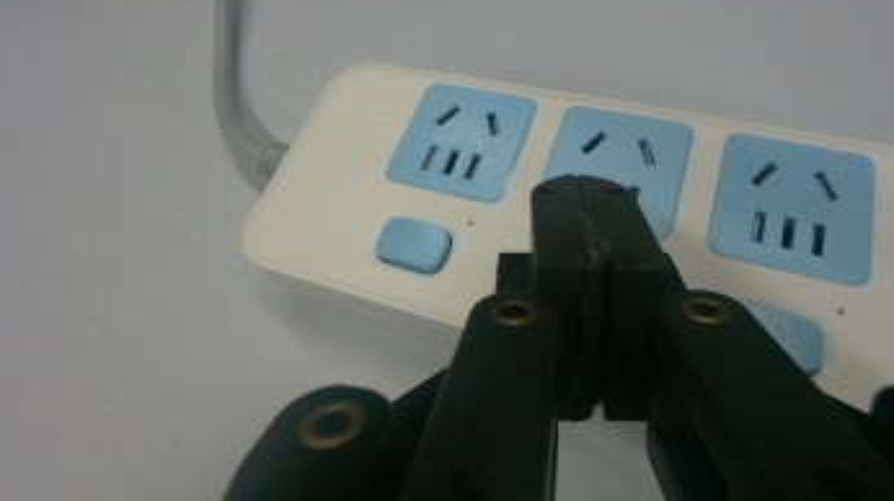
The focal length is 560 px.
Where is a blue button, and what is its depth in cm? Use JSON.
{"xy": [409, 244], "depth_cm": 13.7}
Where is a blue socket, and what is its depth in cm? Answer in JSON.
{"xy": [463, 140], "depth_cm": 15.3}
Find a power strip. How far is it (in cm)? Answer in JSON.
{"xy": [329, 231], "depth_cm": 14.5}
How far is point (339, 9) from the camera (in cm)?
23.4
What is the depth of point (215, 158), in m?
0.20
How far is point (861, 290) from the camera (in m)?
0.12
